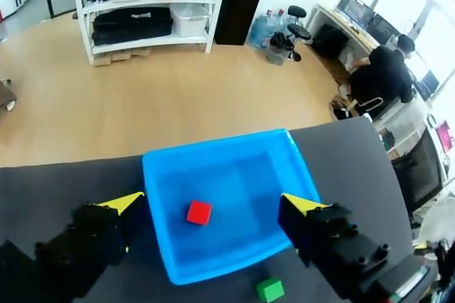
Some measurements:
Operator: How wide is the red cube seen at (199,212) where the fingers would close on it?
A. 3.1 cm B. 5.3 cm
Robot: A.
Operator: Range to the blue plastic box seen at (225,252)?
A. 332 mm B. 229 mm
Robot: B.
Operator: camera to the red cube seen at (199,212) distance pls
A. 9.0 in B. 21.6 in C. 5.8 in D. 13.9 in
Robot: A.
